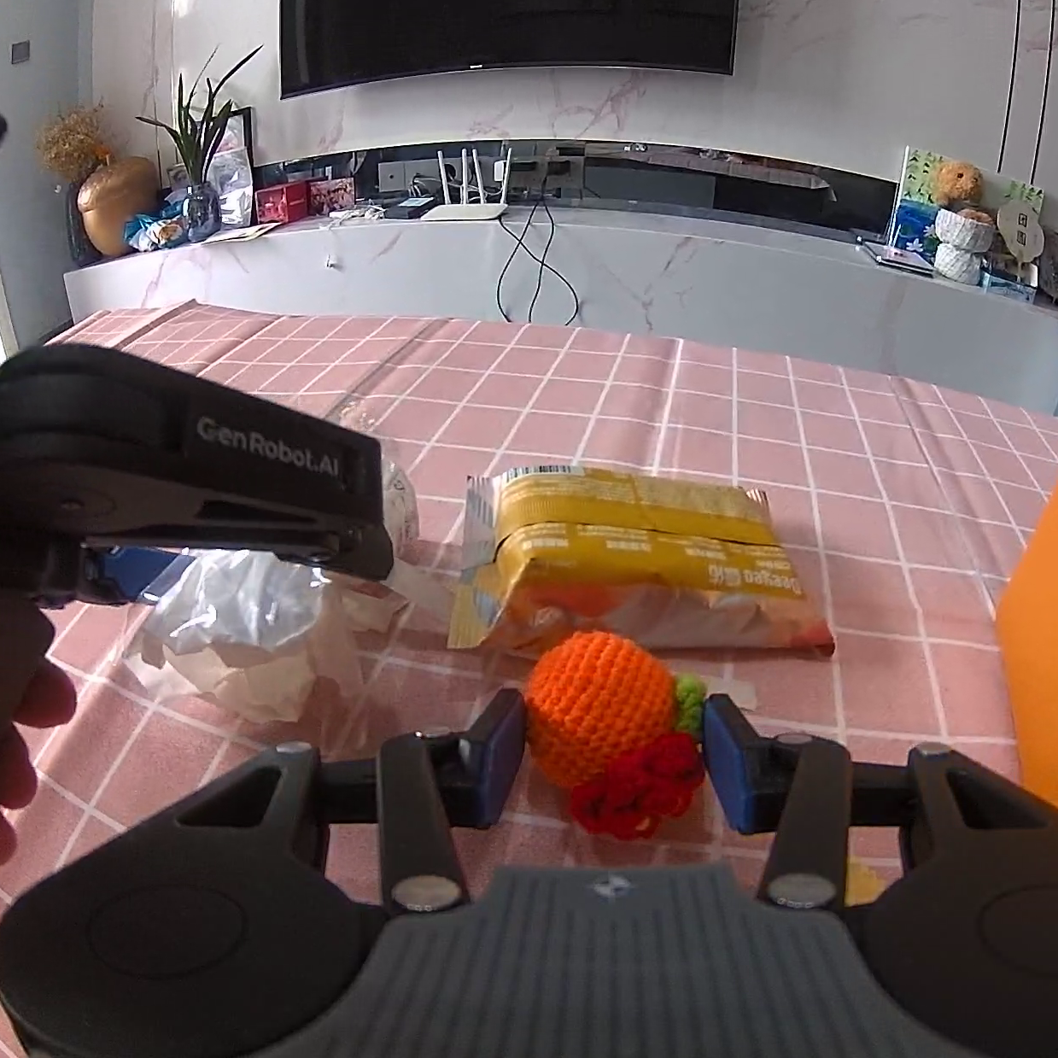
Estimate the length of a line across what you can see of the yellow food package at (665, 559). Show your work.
Actual size ≈ 11.1 cm
Edges: (464, 556), (790, 561)
Size in the image = √((790 − 464)² + (561 − 556)²) = 326 px
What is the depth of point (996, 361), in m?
1.262
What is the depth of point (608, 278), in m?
1.342
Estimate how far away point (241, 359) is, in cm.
41.0
